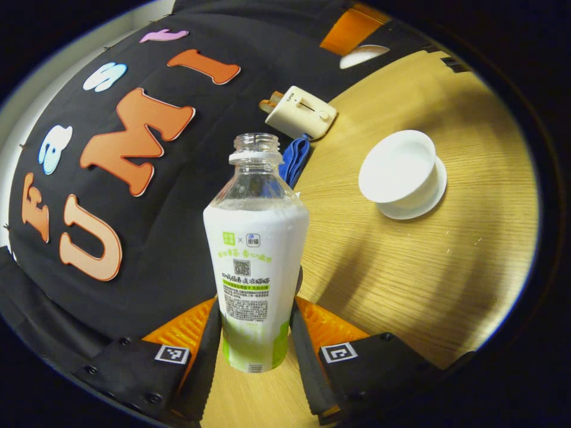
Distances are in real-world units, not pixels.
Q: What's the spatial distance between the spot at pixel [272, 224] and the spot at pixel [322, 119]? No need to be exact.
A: 44cm
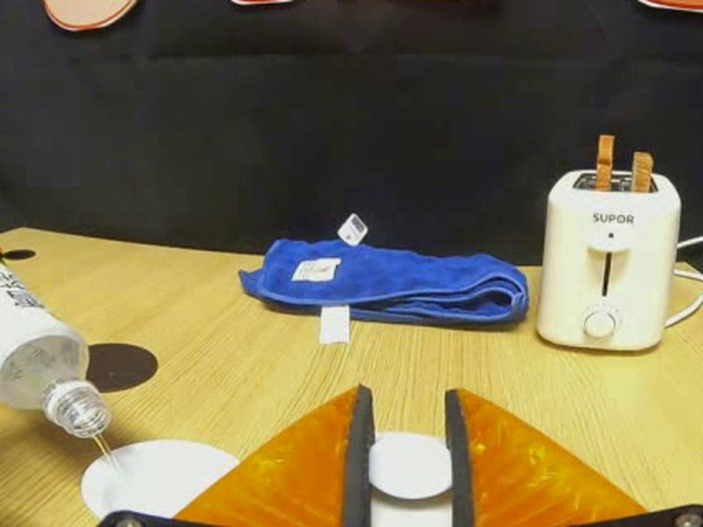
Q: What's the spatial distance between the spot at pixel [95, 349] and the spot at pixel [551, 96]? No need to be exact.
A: 55cm
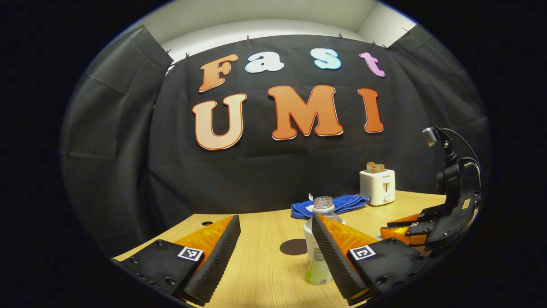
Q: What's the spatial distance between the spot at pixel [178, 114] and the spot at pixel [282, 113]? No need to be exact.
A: 59cm
